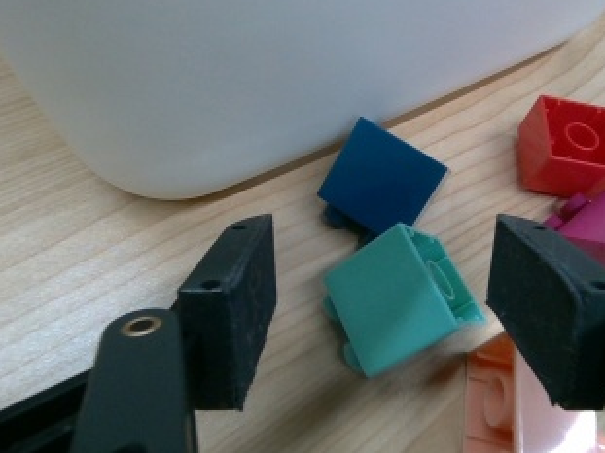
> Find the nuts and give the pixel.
I'd need a view that shows the nuts, and this one doesn't.
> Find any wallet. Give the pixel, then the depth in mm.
This photo doesn't show any wallet.
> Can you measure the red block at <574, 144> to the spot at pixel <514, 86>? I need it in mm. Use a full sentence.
Taking depth into account, the red block at <574, 144> and the spot at pixel <514, 86> are 56 mm apart.
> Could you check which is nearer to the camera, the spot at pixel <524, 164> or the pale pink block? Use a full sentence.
Of the spot at pixel <524, 164> and the pale pink block, nearest the camera position is the pale pink block.
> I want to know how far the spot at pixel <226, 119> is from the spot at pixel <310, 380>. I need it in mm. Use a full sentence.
Taking depth into account, the spot at pixel <226, 119> and the spot at pixel <310, 380> are 76 mm apart.
